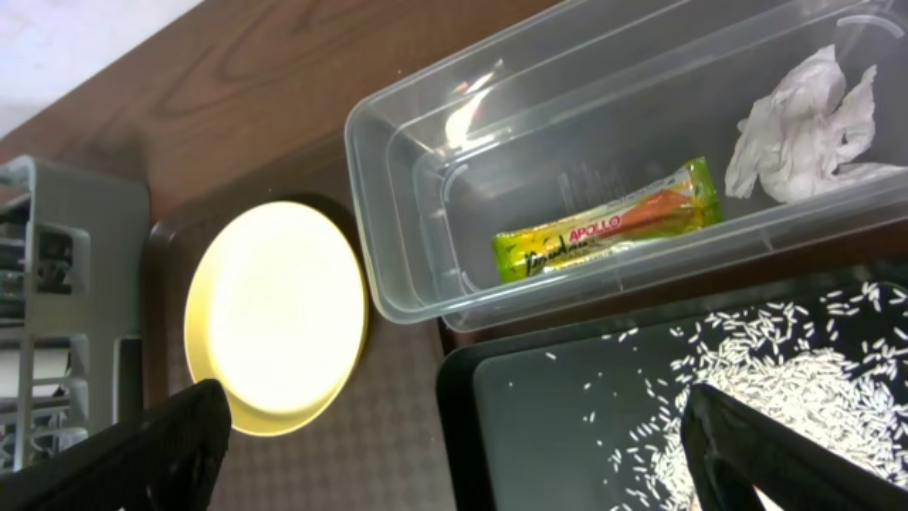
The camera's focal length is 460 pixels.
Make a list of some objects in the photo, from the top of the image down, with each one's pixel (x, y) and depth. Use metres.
- clear plastic container: [573, 107], 0.315 m
- crumpled white tissue: [800, 139], 0.245 m
- yellow snack wrapper: [685, 200], 0.264 m
- yellow bowl: [277, 303], 0.392 m
- black tray: [532, 422], 0.296 m
- brown placemat: [379, 444], 0.335 m

